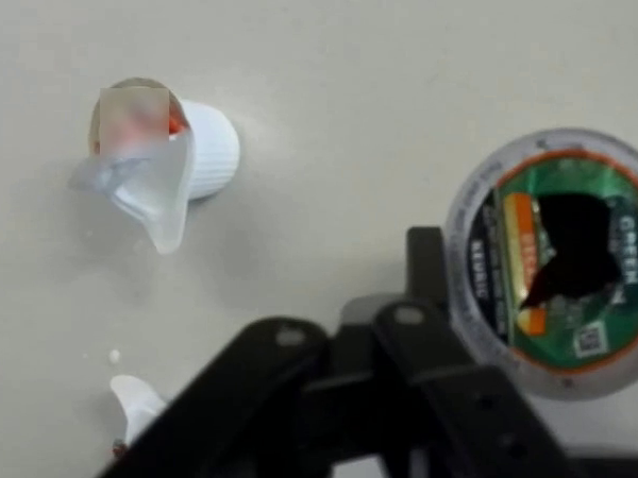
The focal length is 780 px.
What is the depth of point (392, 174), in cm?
20.8
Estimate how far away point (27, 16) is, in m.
0.258
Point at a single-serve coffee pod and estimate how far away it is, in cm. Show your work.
Position in the image: (571, 250)
Endpoints: (562, 128), (582, 397)
Size in the image = sqrt((582 - 562)^2 + (397 - 128)^2) = 270 px
True size ≈ 5.0 cm
Depth = focal length * true size / size in the image = 780 * 5.0 / 270 = 14.4 cm
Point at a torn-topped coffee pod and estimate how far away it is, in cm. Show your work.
Position in the image: (161, 163)
Endpoints: (94, 110), (207, 195)
Size in the image = sqrt((207 - 94)^2 + (195 - 110)^2) = 141 px
True size ≈ 3.6 cm
Depth = focal length * true size / size in the image = 780 * 3.6 / 141 = 19.9 cm
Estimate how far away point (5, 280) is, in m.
0.257
